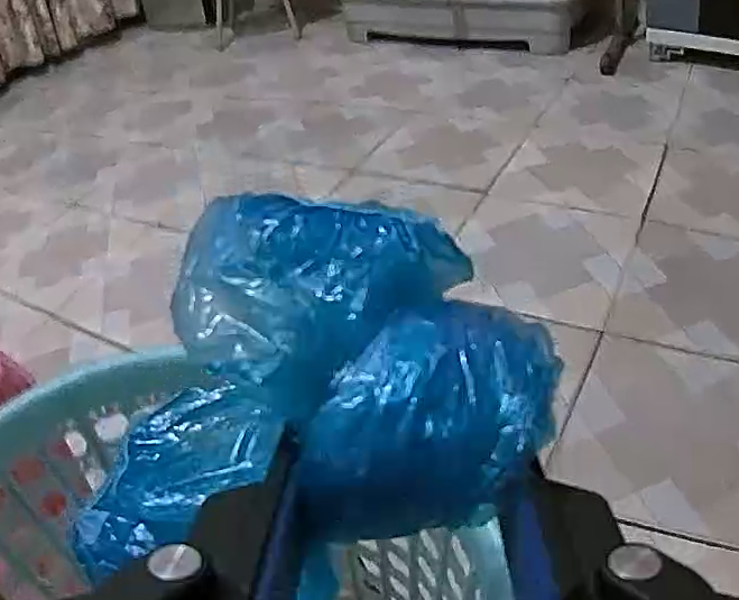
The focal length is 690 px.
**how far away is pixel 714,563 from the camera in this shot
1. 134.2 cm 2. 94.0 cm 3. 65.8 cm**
3. 65.8 cm

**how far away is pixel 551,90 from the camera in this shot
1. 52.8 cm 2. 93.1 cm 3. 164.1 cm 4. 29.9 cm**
3. 164.1 cm

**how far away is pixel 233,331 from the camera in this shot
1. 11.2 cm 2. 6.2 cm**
1. 11.2 cm

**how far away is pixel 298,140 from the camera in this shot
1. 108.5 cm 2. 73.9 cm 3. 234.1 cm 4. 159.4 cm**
4. 159.4 cm

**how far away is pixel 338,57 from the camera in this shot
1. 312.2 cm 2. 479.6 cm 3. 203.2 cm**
3. 203.2 cm

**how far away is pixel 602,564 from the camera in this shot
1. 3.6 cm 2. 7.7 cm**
2. 7.7 cm

